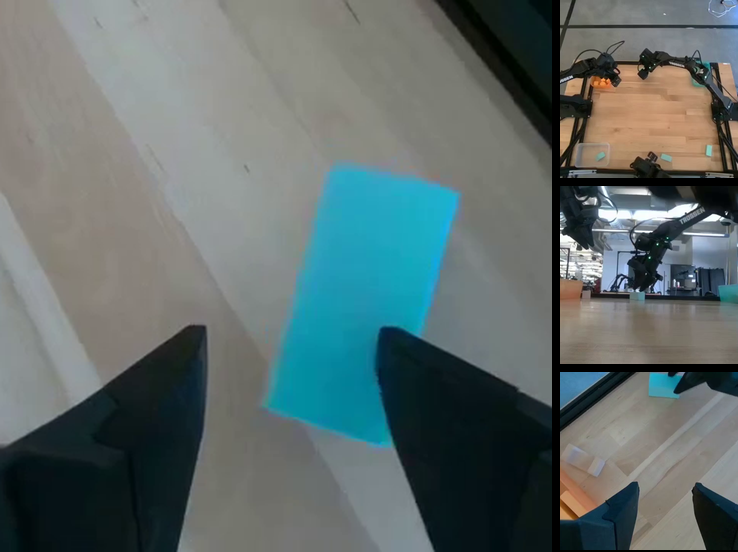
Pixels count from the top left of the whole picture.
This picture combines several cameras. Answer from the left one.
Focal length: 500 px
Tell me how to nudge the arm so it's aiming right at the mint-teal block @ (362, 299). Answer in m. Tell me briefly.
I'd say 0.020 m to the right and 0.006 m up.
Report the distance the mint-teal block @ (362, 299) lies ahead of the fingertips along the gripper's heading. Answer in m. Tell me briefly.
Still 0.018 m.
